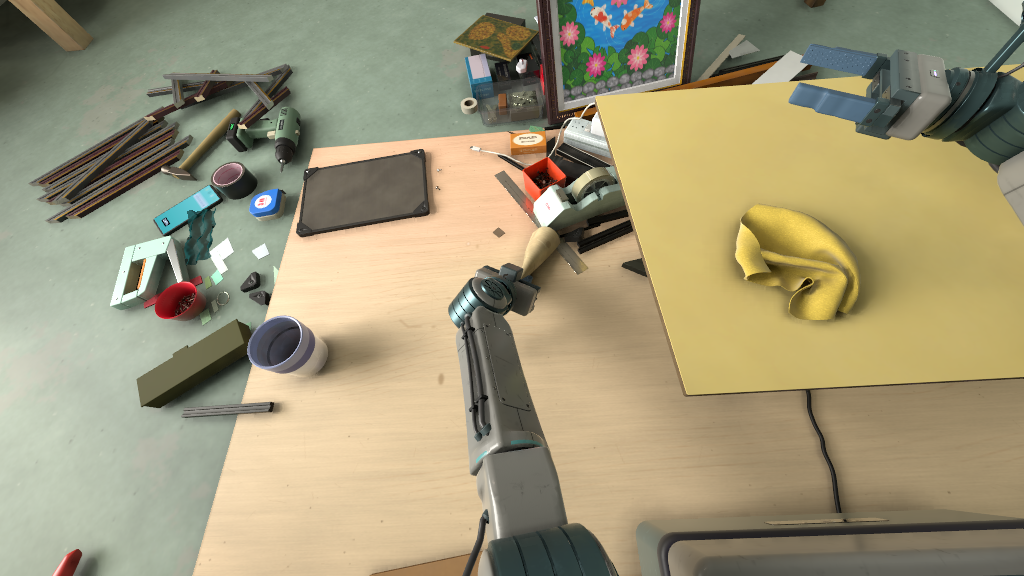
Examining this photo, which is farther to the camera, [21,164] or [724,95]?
[21,164]

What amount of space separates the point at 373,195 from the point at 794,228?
0.820 m

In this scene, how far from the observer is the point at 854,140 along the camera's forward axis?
562 millimetres

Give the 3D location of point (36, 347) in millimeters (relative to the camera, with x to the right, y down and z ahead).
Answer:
(-1011, 126, 777)

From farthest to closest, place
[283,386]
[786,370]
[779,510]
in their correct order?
[283,386] > [779,510] > [786,370]

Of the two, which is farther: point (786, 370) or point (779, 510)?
point (779, 510)

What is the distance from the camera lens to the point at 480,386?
1.293 ft

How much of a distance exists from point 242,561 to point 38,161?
1319 mm

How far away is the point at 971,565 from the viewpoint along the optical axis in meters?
0.309

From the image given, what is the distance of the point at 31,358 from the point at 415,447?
86.2 centimetres

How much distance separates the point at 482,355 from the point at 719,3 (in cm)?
140.5

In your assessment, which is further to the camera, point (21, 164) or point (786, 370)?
point (21, 164)

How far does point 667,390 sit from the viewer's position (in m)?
0.638

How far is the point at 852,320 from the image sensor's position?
1.438 feet

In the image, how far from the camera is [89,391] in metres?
0.724

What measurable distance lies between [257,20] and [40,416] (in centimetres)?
135.4

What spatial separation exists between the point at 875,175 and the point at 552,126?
0.643m

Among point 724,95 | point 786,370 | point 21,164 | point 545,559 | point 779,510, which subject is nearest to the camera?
point 545,559

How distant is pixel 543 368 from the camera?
0.671 m

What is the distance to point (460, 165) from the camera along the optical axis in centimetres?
91.3

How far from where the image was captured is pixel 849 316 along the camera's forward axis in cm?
44.1

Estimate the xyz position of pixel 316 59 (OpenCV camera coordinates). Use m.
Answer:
(-0.631, -0.737, 1.179)

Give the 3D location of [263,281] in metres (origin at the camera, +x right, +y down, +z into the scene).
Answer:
(-0.551, -0.014, 0.811)
